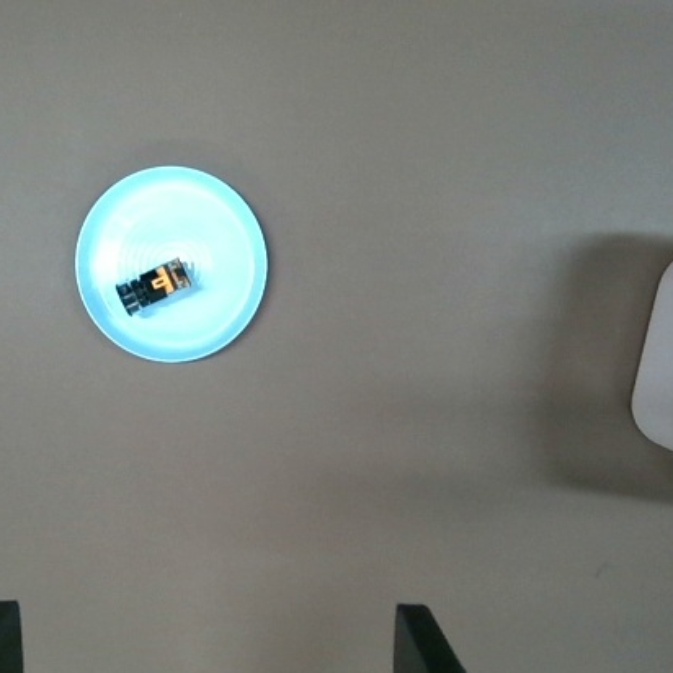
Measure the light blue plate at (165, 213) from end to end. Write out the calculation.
Physical size: about 18.5 cm
Endpoints: (171, 167), (171, 361)
Size in pixels = 361 - 167 = 194 px
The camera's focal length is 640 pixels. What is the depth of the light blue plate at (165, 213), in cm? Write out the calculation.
Depth = focal length * physical size / size in pixels = 640 * 18.5 / 194 = 61.0 cm
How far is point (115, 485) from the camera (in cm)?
65.9
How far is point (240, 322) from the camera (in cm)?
61.8
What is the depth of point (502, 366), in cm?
62.7
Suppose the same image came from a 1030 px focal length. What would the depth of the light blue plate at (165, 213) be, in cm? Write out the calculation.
Depth = focal length * physical size / size in pixels = 1030 * 18.5 / 194 = 98.2 cm
